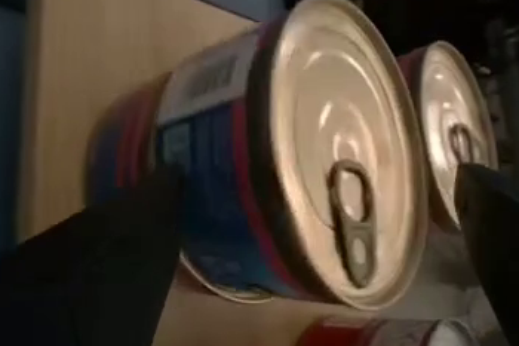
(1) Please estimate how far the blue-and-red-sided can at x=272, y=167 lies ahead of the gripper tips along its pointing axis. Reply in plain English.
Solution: About 0.2 inches along the axis.
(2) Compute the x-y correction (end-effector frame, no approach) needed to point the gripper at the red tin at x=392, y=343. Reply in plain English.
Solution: 1.5 inches right and 4.3 inches down should do it.
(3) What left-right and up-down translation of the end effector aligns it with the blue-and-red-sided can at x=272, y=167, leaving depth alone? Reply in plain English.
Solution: The move is 0.4 inches left and 0.1 inches up.
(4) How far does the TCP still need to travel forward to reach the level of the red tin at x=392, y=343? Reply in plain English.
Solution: 2.2 inches forward.
